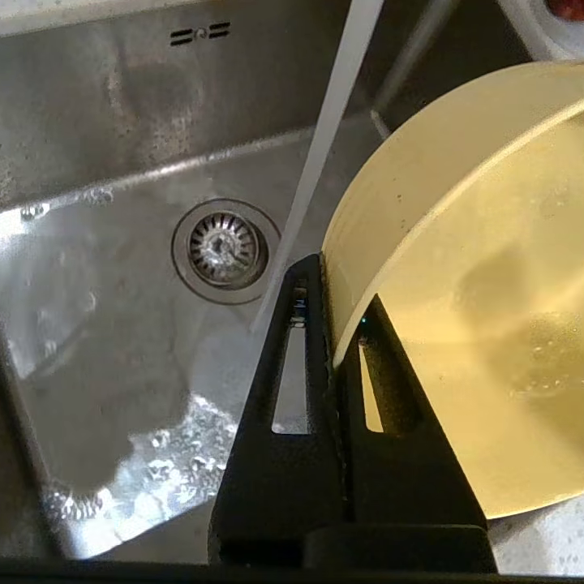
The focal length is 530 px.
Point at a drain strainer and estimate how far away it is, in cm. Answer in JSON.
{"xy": [225, 236], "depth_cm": 55.6}
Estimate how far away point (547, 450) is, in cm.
16.9
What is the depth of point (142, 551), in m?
0.454
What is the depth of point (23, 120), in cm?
41.4
